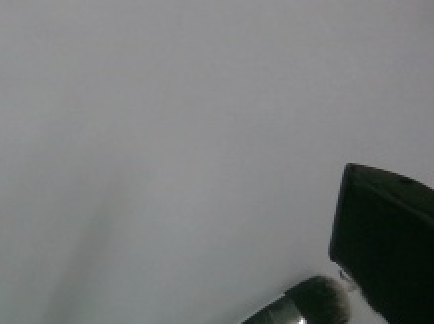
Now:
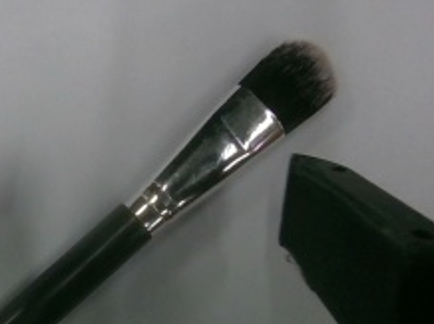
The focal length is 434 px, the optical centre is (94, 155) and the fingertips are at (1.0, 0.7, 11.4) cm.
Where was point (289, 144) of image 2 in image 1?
out of view
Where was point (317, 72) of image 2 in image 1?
[338, 301]
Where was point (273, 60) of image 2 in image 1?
[309, 284]
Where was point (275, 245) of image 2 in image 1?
out of view
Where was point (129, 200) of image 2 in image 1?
out of view
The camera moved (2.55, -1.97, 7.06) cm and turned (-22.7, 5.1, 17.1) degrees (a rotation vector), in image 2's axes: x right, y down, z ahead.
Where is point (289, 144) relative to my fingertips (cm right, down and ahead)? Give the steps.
In image 1: out of view, so can't triangulate
Depth ≈ 12.5 cm
Right of the camera = (x - centre x) * depth / focal length = (289 - 94) * 12.5 / 434 = 5.6 cm
Down from the camera = (y - centre y) * depth / focal length = (144 - 155) * 12.5 / 434 = -0.3 cm
From the fingertips = (right, down, depth) - fingertips = (5.6, -0.3, 12.5) - (1.0, 0.7, 11.4) = (4.6, -1.0, 1.1) cm
If I closed now, would that point be between the fingertips? maybe
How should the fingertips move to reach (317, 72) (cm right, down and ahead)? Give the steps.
In image 1: (338, 301)
Lens distortion: small, but the point shifts too little to triangulate reliably
Depth ≈ 12.0 cm
Right of the camera = (x - centre x) * depth / focal length = (317 - 94) * 12.0 / 434 = 6.2 cm
Down from the camera = (y - centre y) * depth / focal length = (72 - 155) * 12.0 / 434 = -2.3 cm
From the fingertips = (right, down, depth) - fingertips = (6.2, -2.3, 12.0) - (1.0, 0.7, 11.4) = (5.2, -3.0, 0.6) cm
If I closed now, would that point be between the fingertips? no
